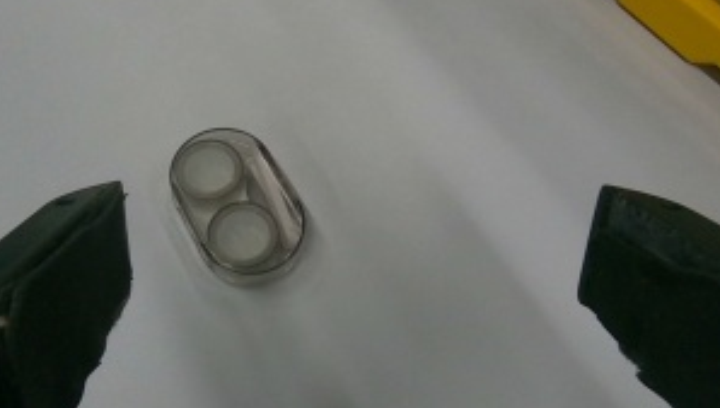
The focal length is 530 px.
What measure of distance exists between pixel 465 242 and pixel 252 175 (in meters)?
0.092

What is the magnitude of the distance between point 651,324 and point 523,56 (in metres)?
0.217

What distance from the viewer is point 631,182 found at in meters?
0.252

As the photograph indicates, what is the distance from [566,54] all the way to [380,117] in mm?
110

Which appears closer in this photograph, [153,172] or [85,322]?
[85,322]

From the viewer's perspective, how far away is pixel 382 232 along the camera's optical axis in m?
0.220

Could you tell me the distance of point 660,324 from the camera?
80 millimetres

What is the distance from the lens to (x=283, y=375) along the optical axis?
0.624 feet

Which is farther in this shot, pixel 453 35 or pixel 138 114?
pixel 453 35

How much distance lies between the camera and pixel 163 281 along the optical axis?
196 mm

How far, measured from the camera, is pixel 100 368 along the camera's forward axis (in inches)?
7.07

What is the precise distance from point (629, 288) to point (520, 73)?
0.204 meters

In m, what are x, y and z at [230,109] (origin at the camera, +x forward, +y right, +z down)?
(0.233, -0.059, -0.043)

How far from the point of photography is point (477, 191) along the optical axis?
0.236 meters

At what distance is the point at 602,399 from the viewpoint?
8.18 inches

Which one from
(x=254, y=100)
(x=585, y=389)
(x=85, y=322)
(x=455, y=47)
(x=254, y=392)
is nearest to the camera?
(x=85, y=322)

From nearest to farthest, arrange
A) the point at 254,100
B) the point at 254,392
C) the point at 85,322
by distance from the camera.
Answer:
the point at 85,322
the point at 254,392
the point at 254,100

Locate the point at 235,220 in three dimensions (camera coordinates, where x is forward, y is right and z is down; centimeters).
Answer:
(19.5, -4.7, 0.6)

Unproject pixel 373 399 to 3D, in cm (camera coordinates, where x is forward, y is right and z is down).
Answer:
(19.3, 0.4, 7.0)

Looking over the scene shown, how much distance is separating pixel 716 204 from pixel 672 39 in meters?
0.092

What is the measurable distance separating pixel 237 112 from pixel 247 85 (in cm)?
1.5

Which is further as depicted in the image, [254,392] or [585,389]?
[585,389]

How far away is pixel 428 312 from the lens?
210 millimetres
